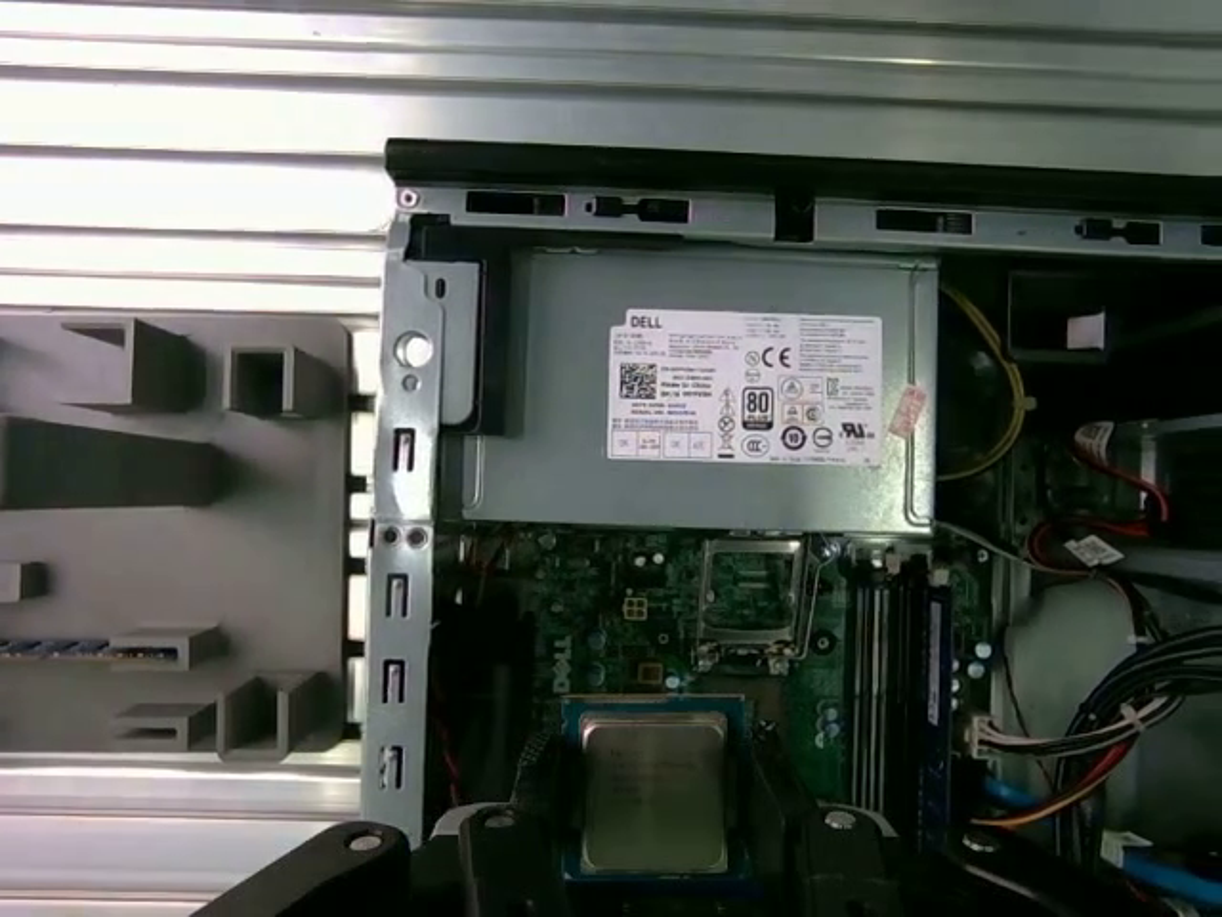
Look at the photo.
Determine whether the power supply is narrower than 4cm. no
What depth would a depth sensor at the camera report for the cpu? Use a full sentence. The cpu lies at roughly 15.0cm from the camera.
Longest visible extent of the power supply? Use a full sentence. The overall length of the power supply works out to 12.2cm.
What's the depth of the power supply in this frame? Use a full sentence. From the look of it, the power supply is 21.3cm from the camera.
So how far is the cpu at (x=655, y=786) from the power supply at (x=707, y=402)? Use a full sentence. As the crow flies, the cpu to the power supply is 10.5cm.
